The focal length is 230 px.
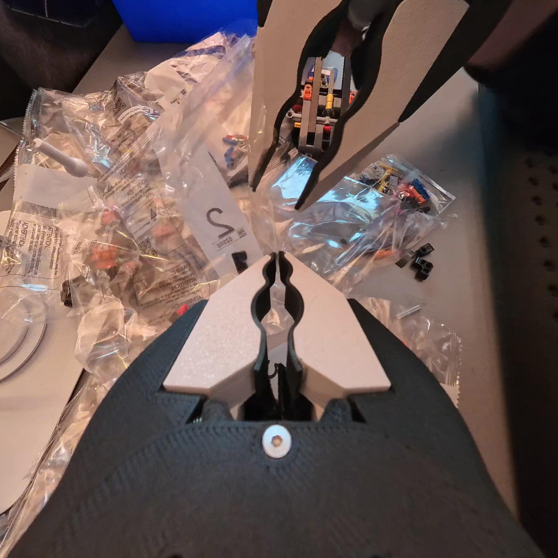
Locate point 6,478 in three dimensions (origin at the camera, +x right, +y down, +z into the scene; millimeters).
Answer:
(-189, 138, 162)

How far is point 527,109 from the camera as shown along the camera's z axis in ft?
0.632

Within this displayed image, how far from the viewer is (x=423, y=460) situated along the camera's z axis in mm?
47

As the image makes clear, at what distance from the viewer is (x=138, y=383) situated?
6.4cm

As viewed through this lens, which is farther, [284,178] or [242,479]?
[284,178]

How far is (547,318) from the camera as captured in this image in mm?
176

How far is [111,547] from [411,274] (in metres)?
0.235

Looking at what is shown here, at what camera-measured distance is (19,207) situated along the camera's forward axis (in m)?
0.200

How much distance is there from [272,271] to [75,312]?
0.179 meters

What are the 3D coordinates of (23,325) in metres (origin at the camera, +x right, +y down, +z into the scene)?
(-0.206, 0.038, 0.188)

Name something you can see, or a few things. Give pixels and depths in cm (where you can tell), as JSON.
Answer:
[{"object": "tabletop", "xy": [471, 126], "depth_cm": 27.4}, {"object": "partly built lego model", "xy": [315, 121], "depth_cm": 23.9}, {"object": "clear plastic parts bag", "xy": [338, 223]}]

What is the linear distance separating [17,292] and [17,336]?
1.46 inches

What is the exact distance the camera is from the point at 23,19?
250 mm

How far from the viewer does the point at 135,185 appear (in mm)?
205

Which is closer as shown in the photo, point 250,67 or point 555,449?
point 555,449

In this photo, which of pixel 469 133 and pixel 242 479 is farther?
pixel 469 133

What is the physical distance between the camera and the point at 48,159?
22.6 centimetres

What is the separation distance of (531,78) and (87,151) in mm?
385
